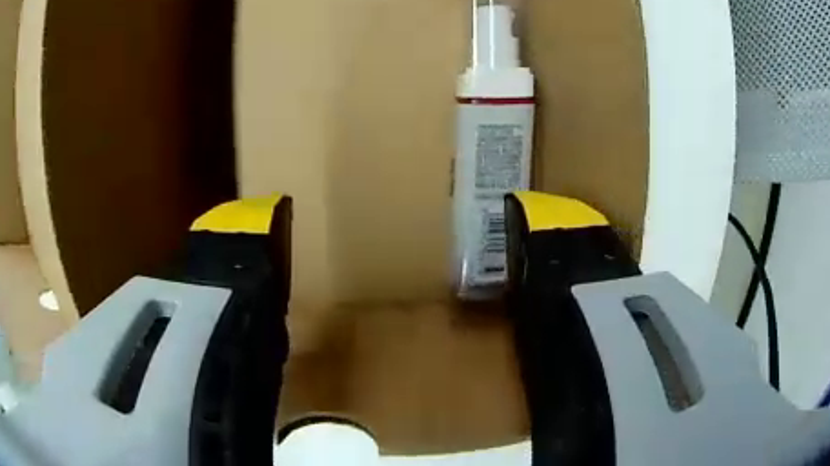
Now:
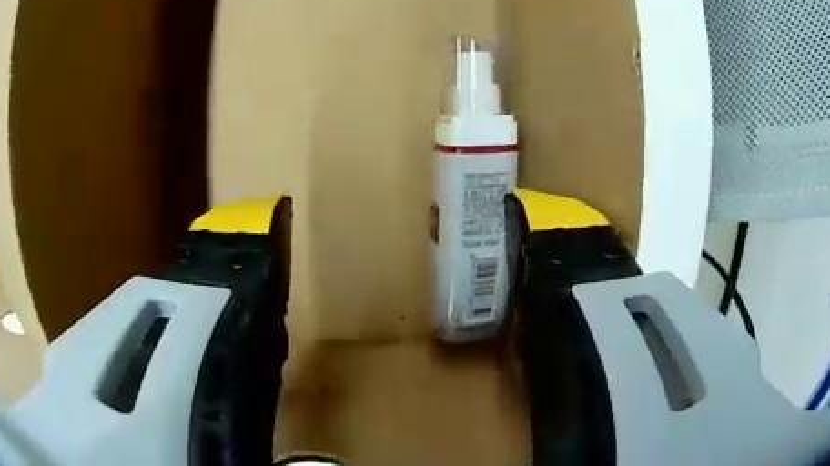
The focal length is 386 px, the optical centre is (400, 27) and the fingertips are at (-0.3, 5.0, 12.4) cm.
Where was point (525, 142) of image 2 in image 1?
[540, 95]
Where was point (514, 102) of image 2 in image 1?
[529, 56]
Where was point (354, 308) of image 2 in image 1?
[371, 268]
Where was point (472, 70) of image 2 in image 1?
[490, 23]
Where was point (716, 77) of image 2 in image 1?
[738, 41]
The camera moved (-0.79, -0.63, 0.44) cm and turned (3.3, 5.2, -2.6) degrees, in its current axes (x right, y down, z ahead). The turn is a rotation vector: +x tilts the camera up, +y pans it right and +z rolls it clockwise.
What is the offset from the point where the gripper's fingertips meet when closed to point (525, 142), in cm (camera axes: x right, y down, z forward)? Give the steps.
Same point in image 1: (540, 95)
Lens distortion: small
Corrected for the turn = (540, 95) rotated by (-3.3, -5.2, 2.6) degrees = (499, 121)
Disparity in x = 499 - 525 = -26 px
Pixels from centre = 499 - 400 = 99 px
Depth = (focal length × move right - pixels from centre × move ahead) / disparity = (386 × (-0.79) - 99 × 0.44) / (-26) = (-304.94 - 43.56) / (-26) = -348.5 / (-26) = 13.4 cm
Right of the camera ≈ 4.7 cm
Down from the camera ≈ 4.3 cm
From the fingertips = (right, down, depth) - fingertips = (4.7, 4.3, 13.4) - (-0.3, 5.0, 12.4) = (5.0, -0.7, 1.0) cm
Would closing now pinch that exact spot? maybe
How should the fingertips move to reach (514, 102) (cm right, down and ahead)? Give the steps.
Same point in image 1: (529, 56)
Lens distortion: small
Corrected for the turn = (529, 56) rotated by (-3.3, -5.2, 2.6) degrees = (490, 82)
Disparity in x = 490 - 514 = -24 px
Pixels from centre = 490 - 400 = 90 px
Depth = (focal length × move right - pixels from centre × move ahead) / disparity = (386 × (-0.79) - 90 × 0.44) / (-24) = (-304.94 - 39.6) / (-24) = -344.54 / (-24) = 14.4 cm
Right of the camera ≈ 4.5 cm
Down from the camera ≈ 3.0 cm
From the fingertips = (right, down, depth) - fingertips = (4.5, 3.0, 14.4) - (-0.3, 5.0, 12.4) = (4.8, -2.0, 2.0) cm
Would closing now pinch that exact spot? no
